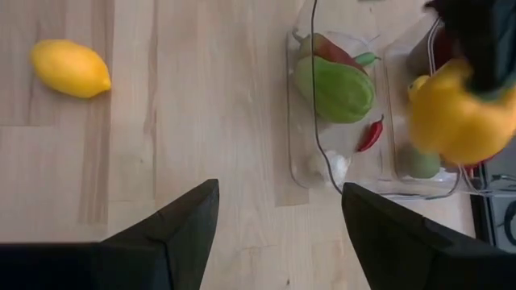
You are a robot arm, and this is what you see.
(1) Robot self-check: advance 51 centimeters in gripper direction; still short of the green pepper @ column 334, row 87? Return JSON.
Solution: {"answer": false}
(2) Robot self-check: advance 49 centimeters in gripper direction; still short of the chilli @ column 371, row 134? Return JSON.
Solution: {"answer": false}
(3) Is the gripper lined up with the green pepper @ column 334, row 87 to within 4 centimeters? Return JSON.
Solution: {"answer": false}
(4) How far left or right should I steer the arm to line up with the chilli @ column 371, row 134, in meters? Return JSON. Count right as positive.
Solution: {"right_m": 0.151}
